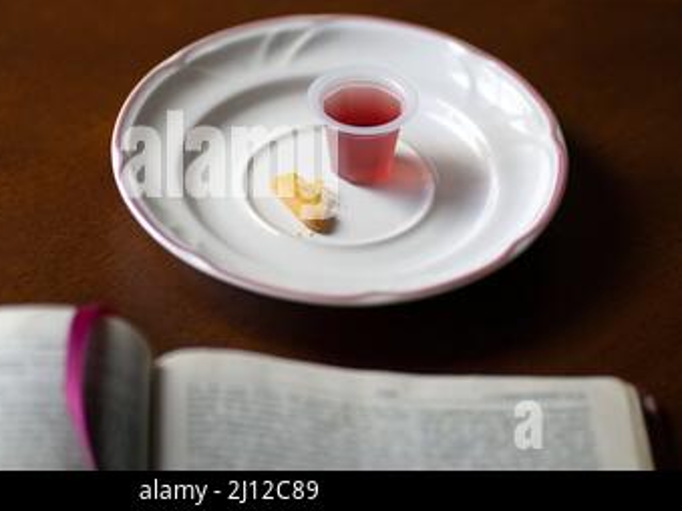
Would you mind estimating how wide the small plastic communion cup is in centimeters? Digits only.

3.9

Determine the length of the piece of bread. Answer in centimeters. Digits only.

2.4

I'd like to know the width of the piece of bread. Answer in centimeters. Digits only.

1.4

How long is the white ceramic plate physically in centimeters? Digits only.

15.1

So how far away from us is the small plastic communion cup in this picture in centimeters? Digits only.

55.1

